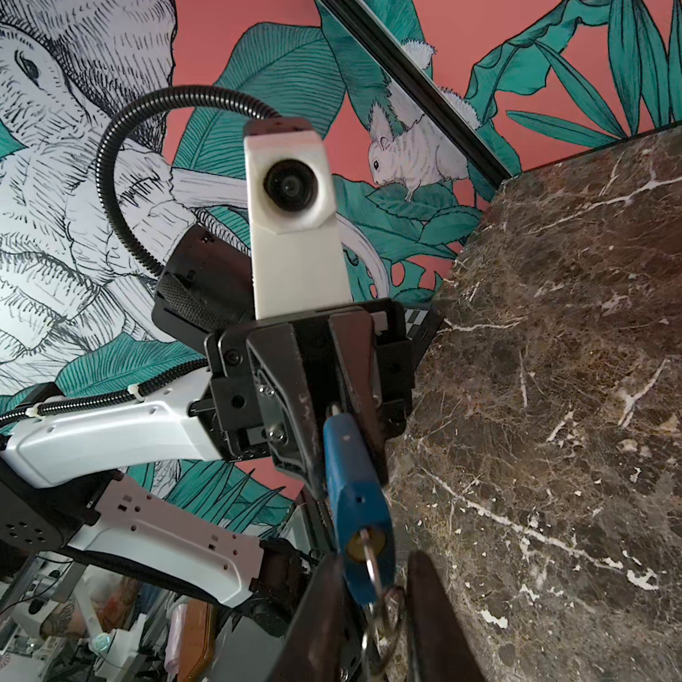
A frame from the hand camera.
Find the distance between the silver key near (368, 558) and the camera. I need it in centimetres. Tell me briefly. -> The camera sees the silver key near (368, 558) at a depth of 8.9 cm.
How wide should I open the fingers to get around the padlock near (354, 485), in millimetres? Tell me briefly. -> A gripper closing on the padlock near (354, 485) needs an opening of about 14 mm.
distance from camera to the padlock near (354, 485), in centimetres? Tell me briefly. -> Relative to the camera, the padlock near (354, 485) sits at a depth of 9.4 cm.
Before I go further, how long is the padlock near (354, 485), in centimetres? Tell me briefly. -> The longest side of the padlock near (354, 485) is approximately 4.9 cm.
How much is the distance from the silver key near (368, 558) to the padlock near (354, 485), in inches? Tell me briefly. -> The Euclidean distance from the silver key near (368, 558) to the padlock near (354, 485) measures 0.6 in.
